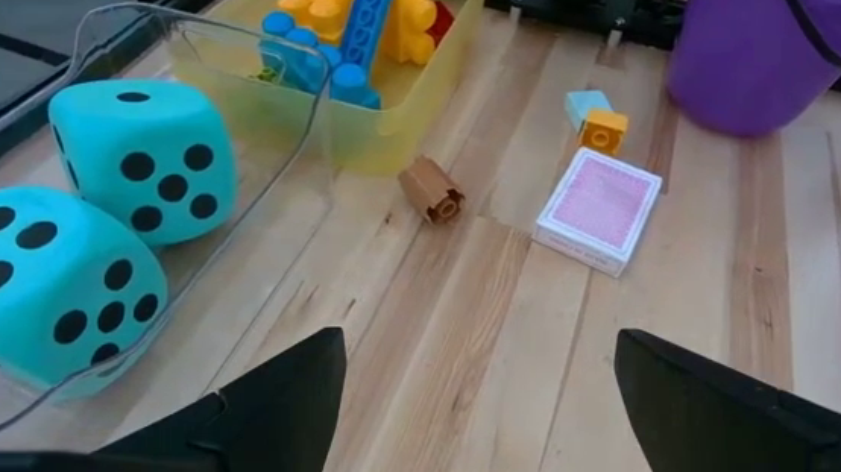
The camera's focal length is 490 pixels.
(1) Suppose the yellow brick near <606, 125> is slid to the right in the camera's view while the gripper stays still. Relative to the gripper, is the yellow brick near <606, 125> moving toward it or away from it?
Solution: away from it
(2) If this photo were rotated a quarter turn clockwise, which part would the smooth purple plastic bucket near <750, 72> end up in, top or bottom?
Solution: bottom
(3) After spinning the image half a turn, is the yellow brick near <606, 125> on the right-hand side?
Solution: no
(4) Cropping away the half of the image without the part of the smooth purple plastic bucket near <750, 72>, which half would be kept, right or left?
Solution: right
